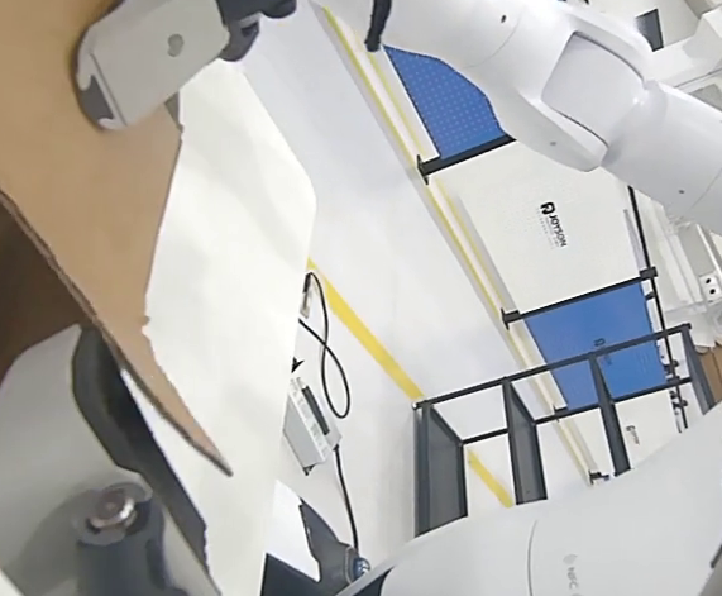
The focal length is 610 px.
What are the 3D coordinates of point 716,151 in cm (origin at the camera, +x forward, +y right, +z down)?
(45.6, 28.4, -12.0)

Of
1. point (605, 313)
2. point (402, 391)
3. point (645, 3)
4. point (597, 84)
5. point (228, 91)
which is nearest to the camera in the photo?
point (597, 84)

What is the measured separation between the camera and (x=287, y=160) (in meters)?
0.720

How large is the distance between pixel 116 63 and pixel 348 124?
2737mm

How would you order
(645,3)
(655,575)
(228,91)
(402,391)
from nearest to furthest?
(655,575), (228,91), (402,391), (645,3)

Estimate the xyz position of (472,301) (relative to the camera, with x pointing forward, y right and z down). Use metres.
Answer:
(3.687, 0.679, 0.022)

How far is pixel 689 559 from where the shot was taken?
0.377 meters

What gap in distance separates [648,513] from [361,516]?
4.760ft

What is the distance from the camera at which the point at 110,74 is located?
6.11 inches

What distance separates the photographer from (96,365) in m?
0.105

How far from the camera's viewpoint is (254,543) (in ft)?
1.462

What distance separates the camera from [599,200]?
347.3cm

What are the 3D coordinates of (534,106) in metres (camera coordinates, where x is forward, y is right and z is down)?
(0.443, 0.127, -0.141)

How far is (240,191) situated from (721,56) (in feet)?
19.454

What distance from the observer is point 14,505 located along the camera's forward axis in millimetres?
88

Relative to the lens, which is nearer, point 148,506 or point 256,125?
point 148,506

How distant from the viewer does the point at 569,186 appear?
346.2 cm

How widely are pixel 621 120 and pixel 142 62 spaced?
1.297ft

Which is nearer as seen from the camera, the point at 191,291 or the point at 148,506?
the point at 148,506

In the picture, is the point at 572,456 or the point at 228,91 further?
the point at 572,456

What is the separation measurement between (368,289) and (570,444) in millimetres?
2358

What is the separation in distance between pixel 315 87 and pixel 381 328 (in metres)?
1.028

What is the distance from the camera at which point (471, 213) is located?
3679 millimetres
